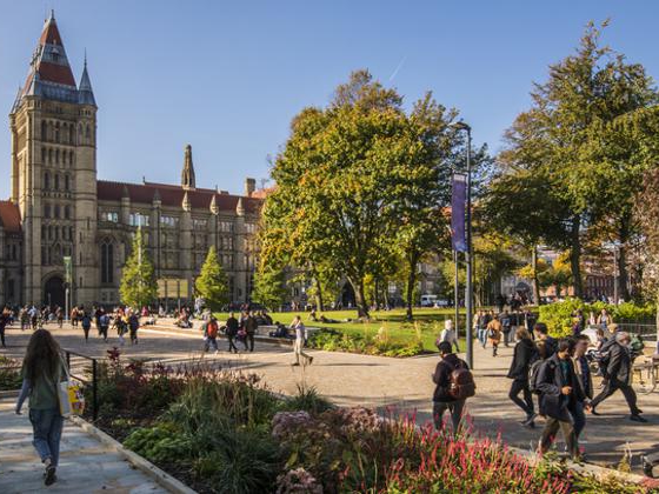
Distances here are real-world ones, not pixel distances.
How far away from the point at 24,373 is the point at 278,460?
3.36 m

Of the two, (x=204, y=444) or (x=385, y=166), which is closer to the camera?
(x=204, y=444)

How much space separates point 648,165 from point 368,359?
21818 mm

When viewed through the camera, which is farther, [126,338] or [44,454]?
[126,338]

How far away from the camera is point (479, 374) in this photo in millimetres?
19096

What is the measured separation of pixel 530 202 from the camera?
39.3 m

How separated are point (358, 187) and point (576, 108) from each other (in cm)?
1543

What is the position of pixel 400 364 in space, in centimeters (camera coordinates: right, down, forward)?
(239, 394, 2165)

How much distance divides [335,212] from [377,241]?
3.02 meters

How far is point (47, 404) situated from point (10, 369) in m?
9.20

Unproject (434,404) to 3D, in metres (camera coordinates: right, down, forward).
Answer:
(1.64, 2.46, 10.08)

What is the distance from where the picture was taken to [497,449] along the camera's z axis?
22.5 ft

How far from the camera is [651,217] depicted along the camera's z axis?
28.9 meters

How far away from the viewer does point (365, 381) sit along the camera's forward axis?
1759 cm

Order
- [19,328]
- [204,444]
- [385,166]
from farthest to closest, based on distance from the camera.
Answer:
1. [19,328]
2. [385,166]
3. [204,444]

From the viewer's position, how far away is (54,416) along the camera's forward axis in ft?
25.7

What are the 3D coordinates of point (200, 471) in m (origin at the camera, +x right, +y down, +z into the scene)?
(-1.59, 2.77, 7.84)

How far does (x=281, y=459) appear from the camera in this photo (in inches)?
302

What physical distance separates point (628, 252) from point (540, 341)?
28282mm

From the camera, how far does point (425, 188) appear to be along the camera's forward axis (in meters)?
35.6

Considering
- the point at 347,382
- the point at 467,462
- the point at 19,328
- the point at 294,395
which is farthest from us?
the point at 19,328

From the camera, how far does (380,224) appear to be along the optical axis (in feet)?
117

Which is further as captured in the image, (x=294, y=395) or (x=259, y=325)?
(x=259, y=325)
